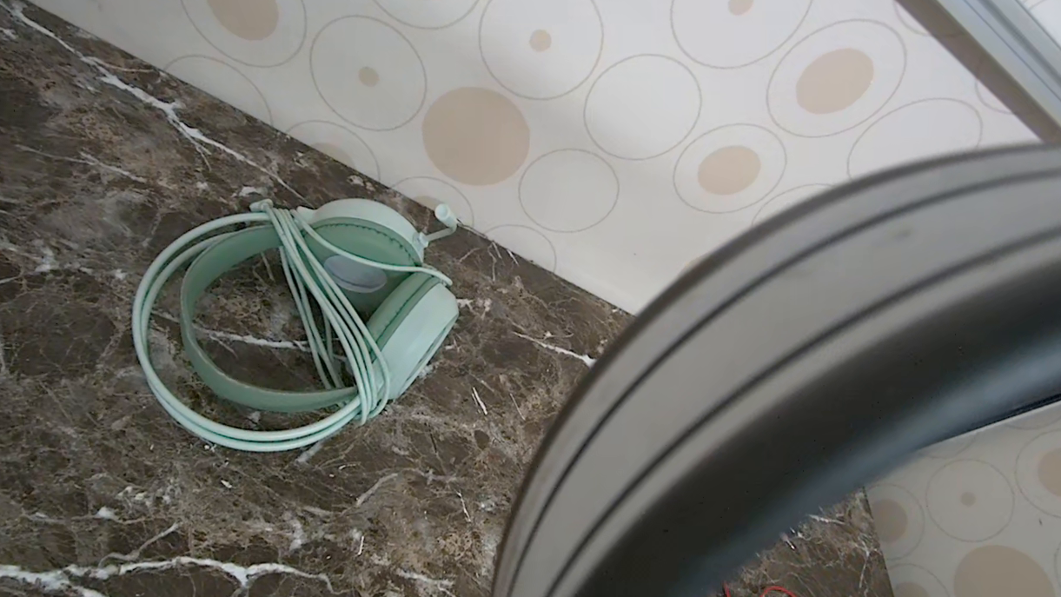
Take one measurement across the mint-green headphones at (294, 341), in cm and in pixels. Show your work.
Actual size: about 17.2 cm
Endpoints: (293, 209), (296, 447)
Size in the image = sqrt((296 - 293)^2 + (447 - 209)^2) = 238 px
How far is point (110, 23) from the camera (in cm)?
50.4
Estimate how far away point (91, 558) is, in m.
0.348
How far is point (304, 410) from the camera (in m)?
0.426
